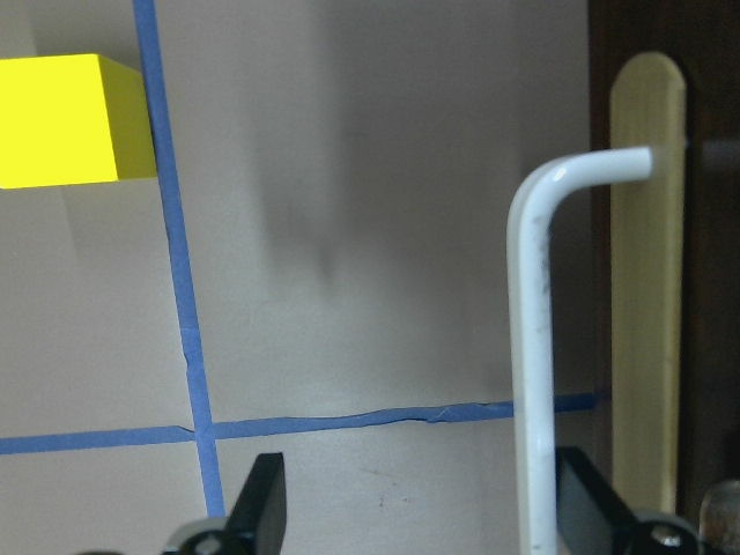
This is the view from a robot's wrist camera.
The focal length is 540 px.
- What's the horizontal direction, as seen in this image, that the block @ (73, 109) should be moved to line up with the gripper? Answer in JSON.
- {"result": "right"}
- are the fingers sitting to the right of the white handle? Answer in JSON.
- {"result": false}
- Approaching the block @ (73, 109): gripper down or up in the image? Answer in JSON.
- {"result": "up"}
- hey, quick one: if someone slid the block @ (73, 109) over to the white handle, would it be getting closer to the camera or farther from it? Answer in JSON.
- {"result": "closer"}
